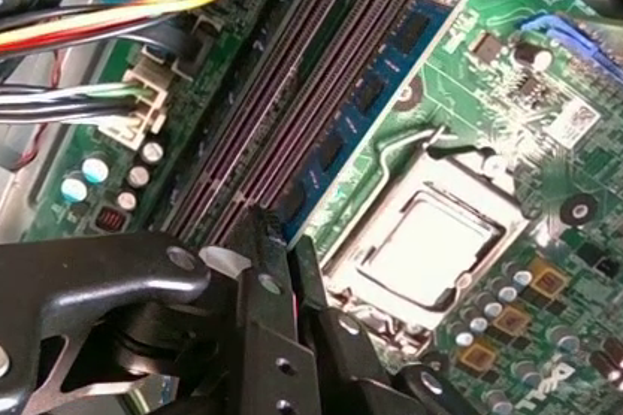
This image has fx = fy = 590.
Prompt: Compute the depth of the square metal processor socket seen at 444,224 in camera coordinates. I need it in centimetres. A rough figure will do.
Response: Estimated at 19 centimetres.

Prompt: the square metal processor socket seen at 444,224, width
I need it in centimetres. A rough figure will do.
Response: roughly 6 centimetres

